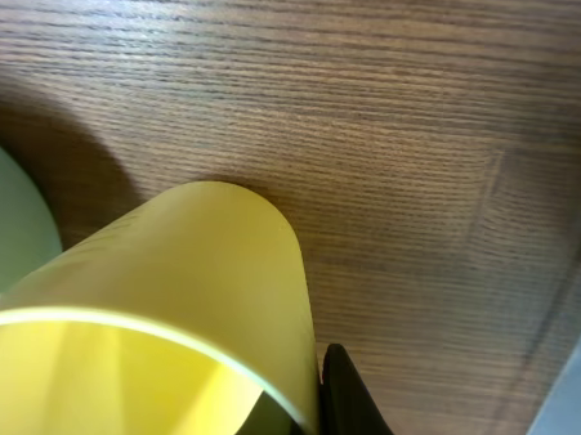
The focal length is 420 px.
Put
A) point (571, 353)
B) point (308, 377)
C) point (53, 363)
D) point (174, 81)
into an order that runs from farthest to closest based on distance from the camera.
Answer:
point (571, 353) > point (174, 81) > point (53, 363) > point (308, 377)

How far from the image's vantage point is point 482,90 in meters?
0.12

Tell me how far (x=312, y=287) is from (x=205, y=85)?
0.258ft

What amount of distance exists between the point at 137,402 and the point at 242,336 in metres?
0.07

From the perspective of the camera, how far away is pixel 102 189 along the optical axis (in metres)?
0.15

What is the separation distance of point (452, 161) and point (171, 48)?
0.09m

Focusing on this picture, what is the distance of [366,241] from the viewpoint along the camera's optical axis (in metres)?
0.14

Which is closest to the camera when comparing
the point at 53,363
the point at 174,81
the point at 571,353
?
the point at 53,363

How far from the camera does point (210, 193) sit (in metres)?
0.13

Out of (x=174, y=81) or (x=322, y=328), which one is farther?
(x=322, y=328)

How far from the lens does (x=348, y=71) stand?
0.12 metres

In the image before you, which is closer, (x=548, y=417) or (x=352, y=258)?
(x=352, y=258)

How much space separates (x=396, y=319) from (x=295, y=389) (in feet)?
0.33

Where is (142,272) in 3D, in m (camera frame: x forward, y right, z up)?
(0.070, -0.024, -0.009)

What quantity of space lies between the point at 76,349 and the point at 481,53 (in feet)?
0.45

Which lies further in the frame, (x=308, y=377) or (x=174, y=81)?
(x=174, y=81)

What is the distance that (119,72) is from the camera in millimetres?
129

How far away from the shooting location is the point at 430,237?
0.14 meters

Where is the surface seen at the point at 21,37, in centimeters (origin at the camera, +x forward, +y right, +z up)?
(12.8, -7.9, 5.3)

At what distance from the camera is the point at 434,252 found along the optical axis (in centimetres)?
14.4

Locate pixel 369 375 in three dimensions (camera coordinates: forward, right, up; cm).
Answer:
(17.0, 3.3, -6.5)

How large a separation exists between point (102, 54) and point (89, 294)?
91 millimetres

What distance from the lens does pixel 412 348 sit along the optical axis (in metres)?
0.16
